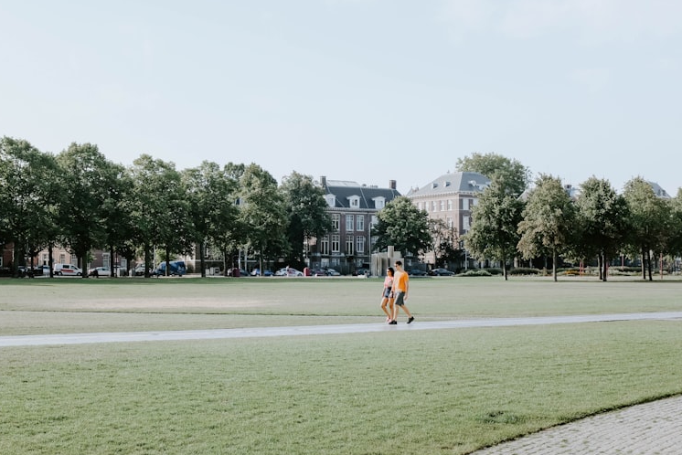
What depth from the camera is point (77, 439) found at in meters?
7.86

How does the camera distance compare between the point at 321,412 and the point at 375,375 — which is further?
the point at 375,375

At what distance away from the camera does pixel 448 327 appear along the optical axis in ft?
72.3

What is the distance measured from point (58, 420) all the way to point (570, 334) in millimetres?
14397

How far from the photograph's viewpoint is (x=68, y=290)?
157ft

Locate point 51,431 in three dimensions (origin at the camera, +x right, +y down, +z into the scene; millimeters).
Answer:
(-3213, 2270, 8098)

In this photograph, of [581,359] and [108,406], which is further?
[581,359]

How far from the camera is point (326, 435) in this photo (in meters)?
8.39

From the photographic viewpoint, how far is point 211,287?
56.1 m

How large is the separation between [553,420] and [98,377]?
6772 mm

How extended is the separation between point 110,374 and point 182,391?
1.98 metres

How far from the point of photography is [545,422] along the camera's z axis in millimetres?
9495

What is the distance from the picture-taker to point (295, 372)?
40.9ft

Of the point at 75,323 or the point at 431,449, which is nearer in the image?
the point at 431,449

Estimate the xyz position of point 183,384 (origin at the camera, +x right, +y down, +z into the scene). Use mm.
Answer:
(-2387, 2372, 11130)

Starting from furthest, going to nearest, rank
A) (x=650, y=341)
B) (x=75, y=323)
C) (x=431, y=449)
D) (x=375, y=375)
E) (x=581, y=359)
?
1. (x=75, y=323)
2. (x=650, y=341)
3. (x=581, y=359)
4. (x=375, y=375)
5. (x=431, y=449)

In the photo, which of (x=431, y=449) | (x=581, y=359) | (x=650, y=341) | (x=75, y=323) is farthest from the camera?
(x=75, y=323)

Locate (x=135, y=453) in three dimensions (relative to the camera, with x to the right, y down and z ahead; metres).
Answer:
(-2.07, 2.29, 7.42)

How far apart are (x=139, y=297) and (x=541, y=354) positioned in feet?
92.6

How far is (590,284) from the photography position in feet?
231

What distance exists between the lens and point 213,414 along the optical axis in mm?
9219

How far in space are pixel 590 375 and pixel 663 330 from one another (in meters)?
9.45

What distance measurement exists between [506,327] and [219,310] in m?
12.3
